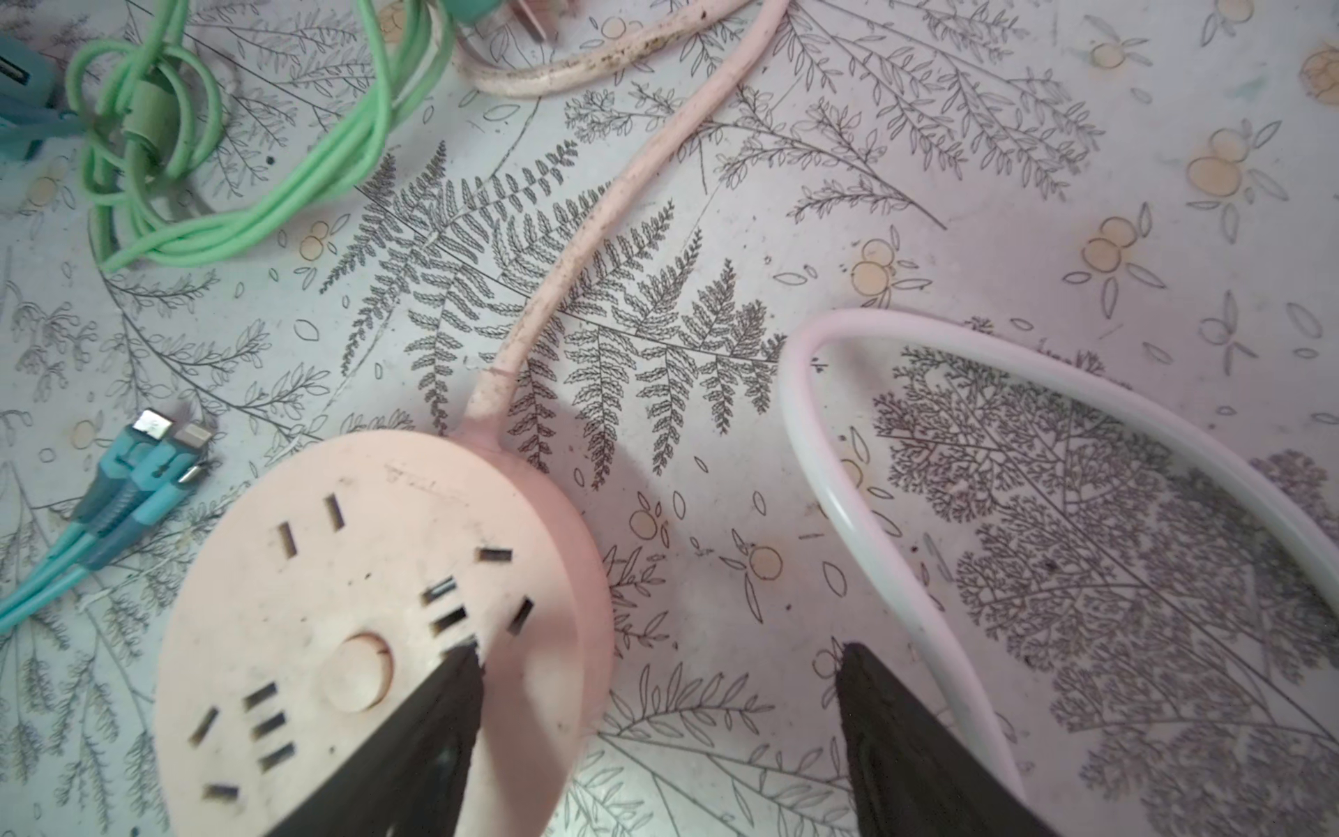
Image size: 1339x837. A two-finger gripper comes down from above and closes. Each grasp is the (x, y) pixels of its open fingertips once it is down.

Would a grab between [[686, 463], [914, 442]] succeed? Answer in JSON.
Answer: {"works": true}

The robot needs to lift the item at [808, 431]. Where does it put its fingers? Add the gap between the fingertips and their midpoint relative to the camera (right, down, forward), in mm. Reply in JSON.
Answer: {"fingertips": [[697, 465], [907, 445]], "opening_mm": 52, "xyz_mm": [35, 12, 119]}

